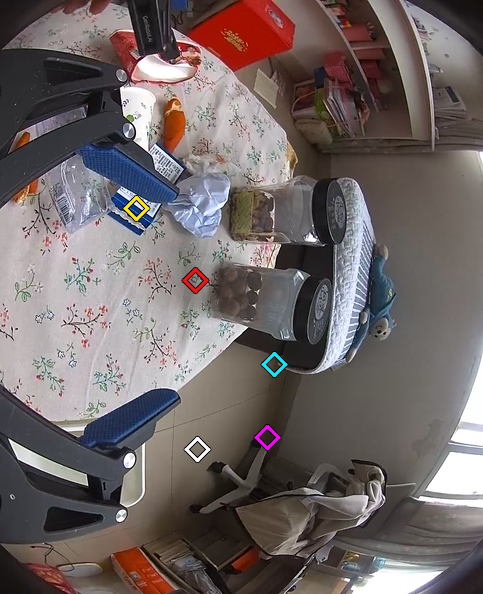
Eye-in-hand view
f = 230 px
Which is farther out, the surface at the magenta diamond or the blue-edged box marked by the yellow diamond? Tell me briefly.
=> That's the surface at the magenta diamond.
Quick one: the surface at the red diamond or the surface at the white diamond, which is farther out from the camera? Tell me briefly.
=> The surface at the white diamond is the more distant one.
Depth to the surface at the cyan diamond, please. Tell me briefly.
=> That's 109.2 cm.
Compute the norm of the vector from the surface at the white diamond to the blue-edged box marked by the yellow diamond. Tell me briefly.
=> That's roughly 89.1 cm.
